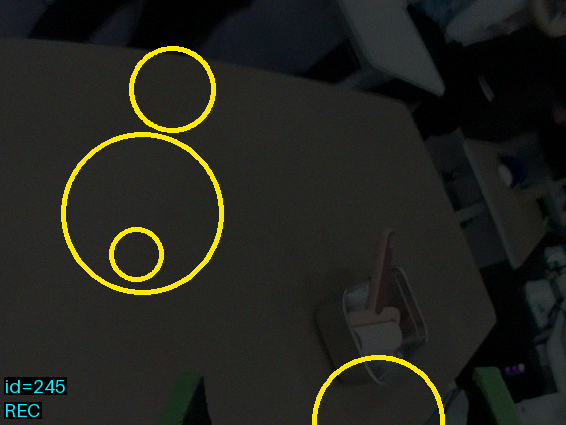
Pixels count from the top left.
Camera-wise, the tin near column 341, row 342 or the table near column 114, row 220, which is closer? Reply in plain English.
From the camera's viewpoint, the closer of the tin near column 341, row 342 and the table near column 114, row 220 is the table.

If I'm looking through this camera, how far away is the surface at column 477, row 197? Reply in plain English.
In camera coordinates, the surface at column 477, row 197 has a depth of 209.9 cm.

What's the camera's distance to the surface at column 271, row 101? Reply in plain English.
By my estimate, the surface at column 271, row 101 is 68.9 cm from the camera.

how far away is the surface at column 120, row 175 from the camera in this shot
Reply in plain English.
The photo places the surface at column 120, row 175 at a depth of 44.5 cm.

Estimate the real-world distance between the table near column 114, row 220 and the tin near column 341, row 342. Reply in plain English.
Straight-line distance, the table near column 114, row 220 to the tin near column 341, row 342: 28.9 cm.

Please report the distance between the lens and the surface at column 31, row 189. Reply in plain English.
Along the camera's viewing axis, the surface at column 31, row 189 is 36.8 cm out.

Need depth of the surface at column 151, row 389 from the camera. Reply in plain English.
Along the camera's viewing axis, the surface at column 151, row 389 is 37.7 cm out.

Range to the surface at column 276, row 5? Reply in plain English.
The surface at column 276, row 5 has a depth from the camera of 273.3 cm.

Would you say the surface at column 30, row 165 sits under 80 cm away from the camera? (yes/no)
Yes

